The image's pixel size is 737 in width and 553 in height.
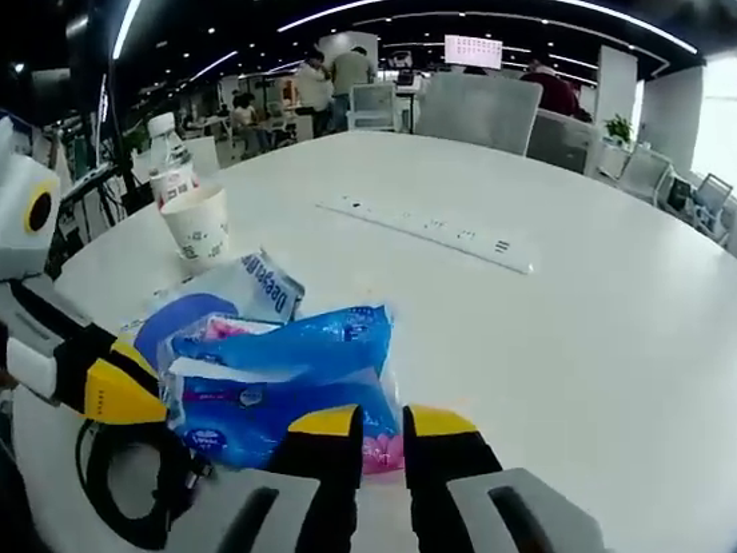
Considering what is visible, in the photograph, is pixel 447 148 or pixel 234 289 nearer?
pixel 234 289

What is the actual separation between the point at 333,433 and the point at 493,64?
3041 mm

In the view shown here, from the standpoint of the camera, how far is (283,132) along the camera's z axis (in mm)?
3957

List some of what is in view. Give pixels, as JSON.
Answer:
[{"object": "black cable", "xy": [127, 484]}, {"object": "blue pack", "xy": [286, 380]}]

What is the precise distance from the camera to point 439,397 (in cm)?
16.5

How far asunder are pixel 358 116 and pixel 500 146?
7.097 ft

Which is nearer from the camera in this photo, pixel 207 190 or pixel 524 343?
pixel 524 343

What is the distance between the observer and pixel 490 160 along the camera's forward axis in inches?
24.86

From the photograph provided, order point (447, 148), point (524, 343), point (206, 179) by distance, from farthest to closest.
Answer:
point (447, 148) → point (206, 179) → point (524, 343)

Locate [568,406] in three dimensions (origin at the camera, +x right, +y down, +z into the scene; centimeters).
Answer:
(13.8, 9.0, 14.4)

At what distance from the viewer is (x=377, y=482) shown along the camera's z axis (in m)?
0.123

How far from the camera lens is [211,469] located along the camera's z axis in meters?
0.120

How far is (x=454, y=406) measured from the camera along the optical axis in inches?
6.26

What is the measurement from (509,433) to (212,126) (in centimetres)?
570.7

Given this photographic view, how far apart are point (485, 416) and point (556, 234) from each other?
0.298 metres

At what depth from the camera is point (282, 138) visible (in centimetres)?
399.0

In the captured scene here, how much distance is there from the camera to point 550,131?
84.3cm

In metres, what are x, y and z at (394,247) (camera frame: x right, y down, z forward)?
(0.028, -0.031, 0.306)
